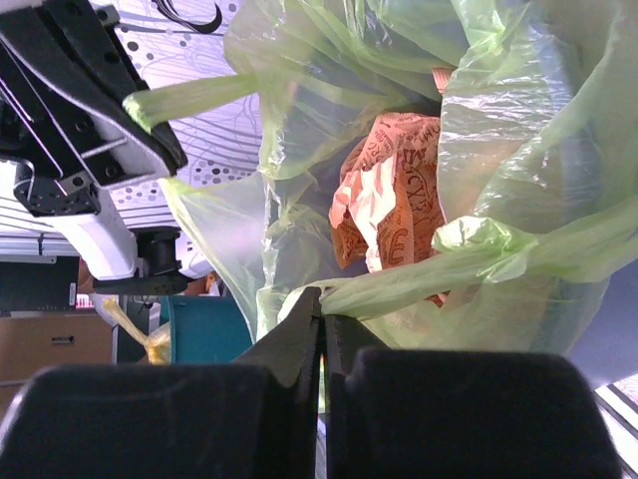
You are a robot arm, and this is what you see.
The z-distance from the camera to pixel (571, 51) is 12 cm.
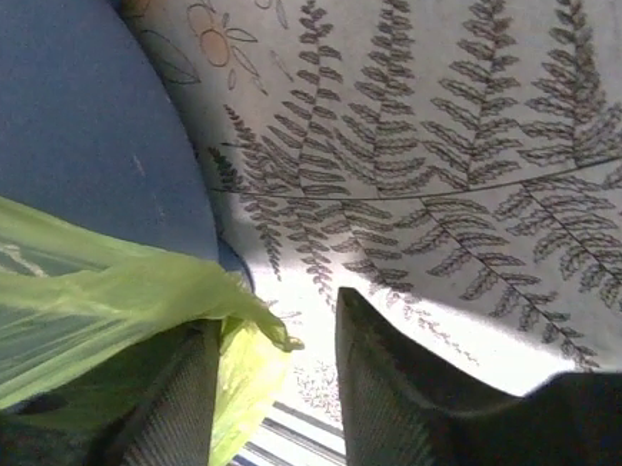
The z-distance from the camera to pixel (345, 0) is 12 cm.
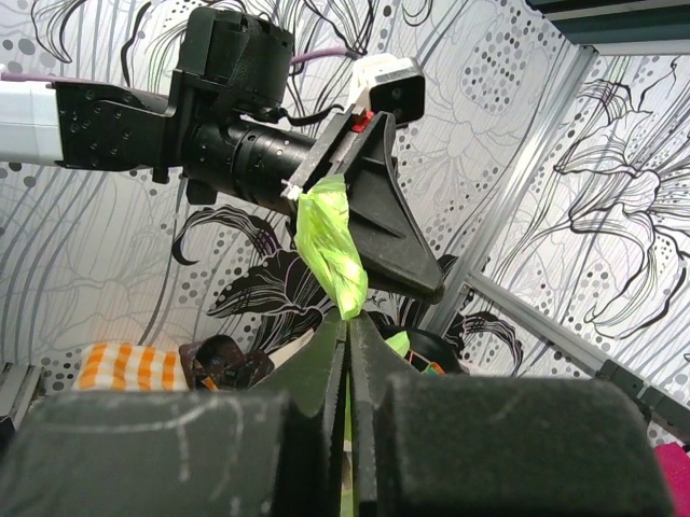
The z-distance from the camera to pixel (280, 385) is 8 cm.
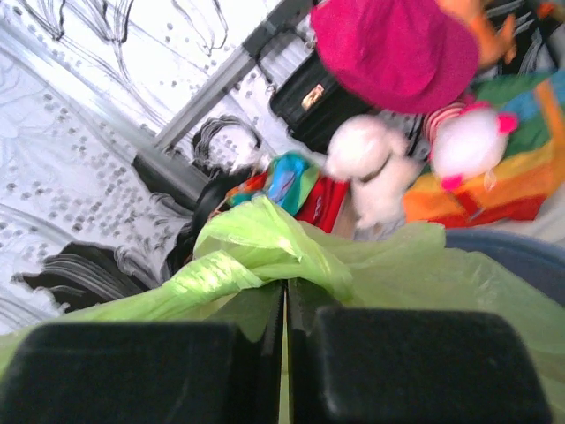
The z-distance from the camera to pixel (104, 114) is 79 cm.
